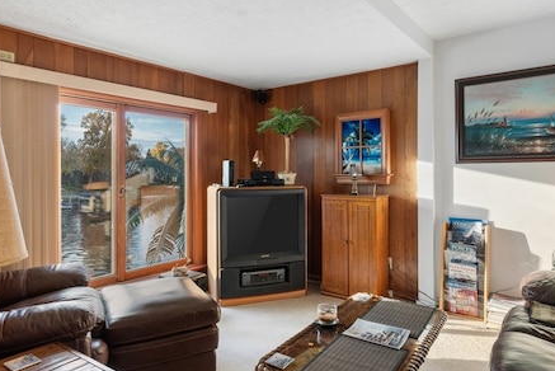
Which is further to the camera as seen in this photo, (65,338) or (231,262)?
(231,262)

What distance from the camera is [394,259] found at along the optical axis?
368 cm

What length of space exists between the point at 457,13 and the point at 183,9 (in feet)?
6.70

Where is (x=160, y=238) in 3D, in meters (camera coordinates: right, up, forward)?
(-1.20, -0.54, 3.71)

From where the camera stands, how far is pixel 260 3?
89.0 inches

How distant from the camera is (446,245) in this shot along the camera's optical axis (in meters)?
3.28

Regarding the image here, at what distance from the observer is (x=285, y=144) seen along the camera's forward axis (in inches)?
169

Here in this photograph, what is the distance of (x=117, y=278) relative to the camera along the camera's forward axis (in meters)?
3.32

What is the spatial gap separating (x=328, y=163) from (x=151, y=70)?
2.09 m

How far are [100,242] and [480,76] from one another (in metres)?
3.63

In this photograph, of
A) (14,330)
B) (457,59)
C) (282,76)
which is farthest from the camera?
(282,76)

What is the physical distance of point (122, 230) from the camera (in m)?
3.33

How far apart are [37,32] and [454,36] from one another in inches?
135

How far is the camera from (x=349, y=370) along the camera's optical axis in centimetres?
148

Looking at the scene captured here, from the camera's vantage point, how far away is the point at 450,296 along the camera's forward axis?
323 cm

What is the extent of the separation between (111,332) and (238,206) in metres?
1.81

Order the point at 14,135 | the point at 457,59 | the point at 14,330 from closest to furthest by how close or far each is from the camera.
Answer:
the point at 14,330
the point at 14,135
the point at 457,59

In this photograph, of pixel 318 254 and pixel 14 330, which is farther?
pixel 318 254

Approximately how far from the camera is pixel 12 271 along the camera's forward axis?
7.67 feet

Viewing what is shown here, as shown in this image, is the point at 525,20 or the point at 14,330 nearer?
the point at 14,330

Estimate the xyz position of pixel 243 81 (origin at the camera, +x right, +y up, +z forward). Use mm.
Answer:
(-408, 1220, 4220)

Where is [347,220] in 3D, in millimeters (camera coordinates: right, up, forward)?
(685, -340, 3619)

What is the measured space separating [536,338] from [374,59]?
2518 mm
